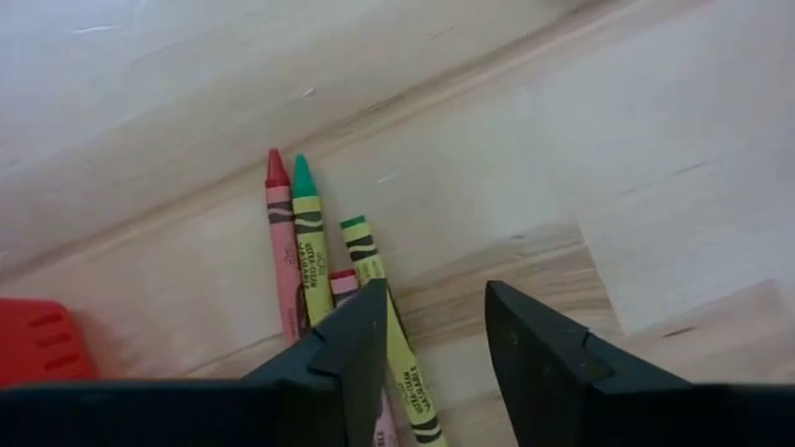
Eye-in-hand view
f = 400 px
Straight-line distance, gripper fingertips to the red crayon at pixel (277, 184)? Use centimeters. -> I'd put it at 6.2 cm.
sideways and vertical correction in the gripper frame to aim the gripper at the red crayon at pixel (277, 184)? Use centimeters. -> It's 4.9 cm to the left and 2.4 cm up.
